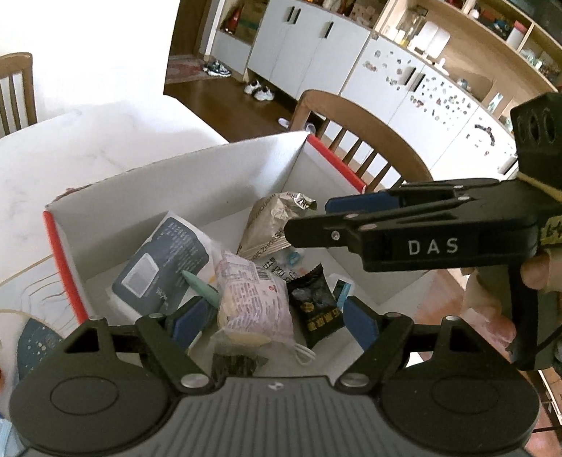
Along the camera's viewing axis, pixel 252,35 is 202.1 centimeters out.
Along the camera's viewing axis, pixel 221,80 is 231.0 centimeters out.
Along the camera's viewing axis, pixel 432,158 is 149.0 centimeters out.
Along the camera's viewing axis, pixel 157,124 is 39.4 centimeters out.
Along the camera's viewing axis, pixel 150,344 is 7.1 centimeters out.
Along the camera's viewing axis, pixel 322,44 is 164.9 centimeters out.
